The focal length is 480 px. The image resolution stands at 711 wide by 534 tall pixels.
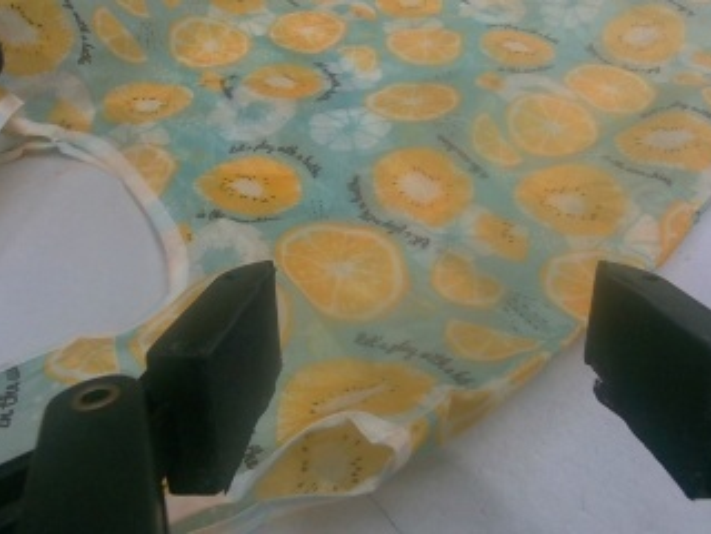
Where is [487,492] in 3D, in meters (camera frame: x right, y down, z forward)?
(0.041, 0.069, 0.145)

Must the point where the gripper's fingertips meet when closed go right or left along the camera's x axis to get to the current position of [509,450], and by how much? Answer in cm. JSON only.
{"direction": "right", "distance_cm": 3.3}

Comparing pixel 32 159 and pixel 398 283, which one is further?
pixel 32 159

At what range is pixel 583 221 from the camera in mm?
201

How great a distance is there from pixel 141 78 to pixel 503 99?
0.673ft

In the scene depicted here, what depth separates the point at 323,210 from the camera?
0.216 meters

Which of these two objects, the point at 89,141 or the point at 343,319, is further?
the point at 89,141

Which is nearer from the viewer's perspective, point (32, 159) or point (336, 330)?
point (336, 330)

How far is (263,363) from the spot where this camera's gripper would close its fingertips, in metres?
0.041

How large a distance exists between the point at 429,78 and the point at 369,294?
0.516ft

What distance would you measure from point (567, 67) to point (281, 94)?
166mm

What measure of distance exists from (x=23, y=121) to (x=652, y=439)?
29.6 centimetres

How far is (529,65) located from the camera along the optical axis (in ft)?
0.914

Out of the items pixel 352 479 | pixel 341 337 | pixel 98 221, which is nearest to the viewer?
pixel 352 479

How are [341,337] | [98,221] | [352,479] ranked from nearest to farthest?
[352,479] < [341,337] < [98,221]

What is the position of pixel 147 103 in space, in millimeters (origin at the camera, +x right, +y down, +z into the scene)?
(-112, -89, 270)

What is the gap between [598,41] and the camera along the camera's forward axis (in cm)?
28.3

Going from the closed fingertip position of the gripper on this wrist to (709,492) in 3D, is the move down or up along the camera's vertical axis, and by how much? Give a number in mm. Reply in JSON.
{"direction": "down", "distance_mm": 27}

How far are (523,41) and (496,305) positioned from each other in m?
0.201

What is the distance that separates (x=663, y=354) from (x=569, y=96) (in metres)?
0.221

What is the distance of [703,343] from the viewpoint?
66 mm

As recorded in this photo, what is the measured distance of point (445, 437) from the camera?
0.500 ft

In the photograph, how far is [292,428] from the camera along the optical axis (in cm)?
14.8

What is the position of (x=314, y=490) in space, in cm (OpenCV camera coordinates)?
(-1.1, 6.1, 13.2)

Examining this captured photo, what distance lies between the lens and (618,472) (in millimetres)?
147

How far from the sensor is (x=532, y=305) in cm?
17.9

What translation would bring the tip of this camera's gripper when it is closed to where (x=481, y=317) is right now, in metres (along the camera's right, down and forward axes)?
(0.030, 0.012, 0.066)
